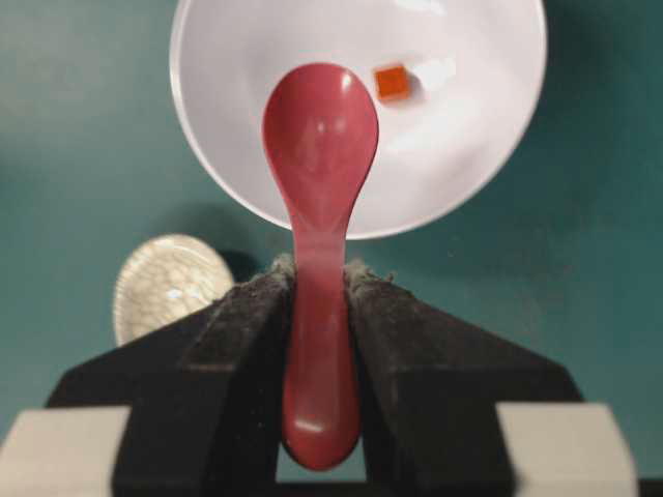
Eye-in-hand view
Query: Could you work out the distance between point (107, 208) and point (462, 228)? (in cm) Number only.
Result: 19.3
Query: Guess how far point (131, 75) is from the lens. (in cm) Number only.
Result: 37.3
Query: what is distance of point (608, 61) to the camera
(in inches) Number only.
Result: 13.3
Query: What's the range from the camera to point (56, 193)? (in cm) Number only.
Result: 37.7
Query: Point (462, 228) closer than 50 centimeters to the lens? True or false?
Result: true
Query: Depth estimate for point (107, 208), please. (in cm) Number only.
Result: 37.2
